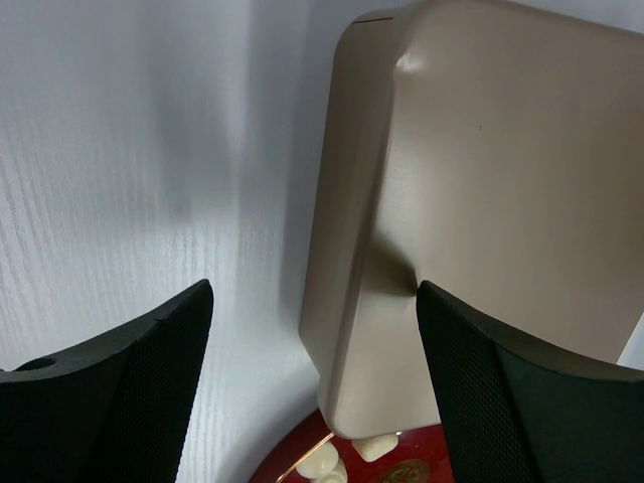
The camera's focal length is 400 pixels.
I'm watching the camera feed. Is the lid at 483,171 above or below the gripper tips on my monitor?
Above.
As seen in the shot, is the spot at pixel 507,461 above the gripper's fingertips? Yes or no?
No.
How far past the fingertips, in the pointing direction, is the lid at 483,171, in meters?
About 0.028 m.
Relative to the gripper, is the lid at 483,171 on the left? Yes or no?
No.
